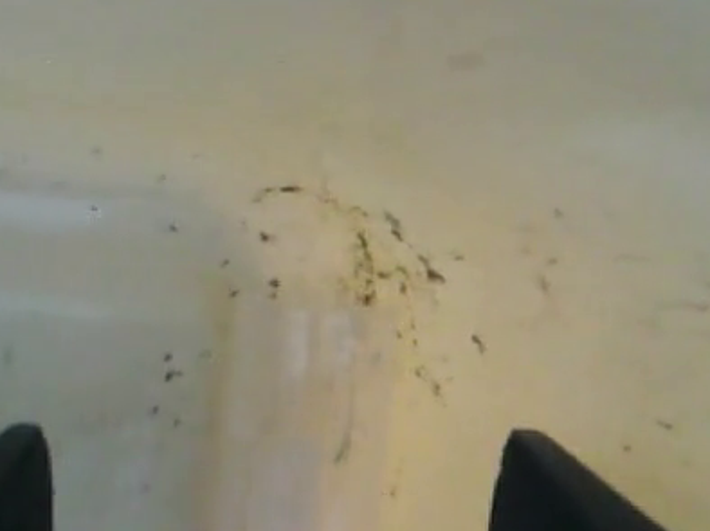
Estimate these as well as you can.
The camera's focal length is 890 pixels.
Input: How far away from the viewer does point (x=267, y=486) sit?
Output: 15.5 cm
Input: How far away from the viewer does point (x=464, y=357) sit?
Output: 14.3 cm
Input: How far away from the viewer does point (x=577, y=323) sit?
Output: 12.6 cm
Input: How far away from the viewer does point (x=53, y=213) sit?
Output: 13.2 cm
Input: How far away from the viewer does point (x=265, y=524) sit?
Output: 15.5 cm
